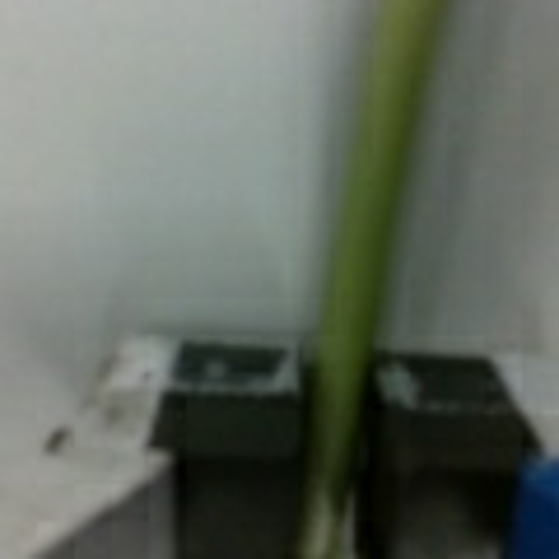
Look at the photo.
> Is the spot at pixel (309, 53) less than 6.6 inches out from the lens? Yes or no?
Yes
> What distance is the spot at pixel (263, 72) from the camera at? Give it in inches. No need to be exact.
3 inches
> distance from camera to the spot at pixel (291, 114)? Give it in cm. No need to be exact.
8 centimetres
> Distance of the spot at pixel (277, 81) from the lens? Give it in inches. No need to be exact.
3 inches
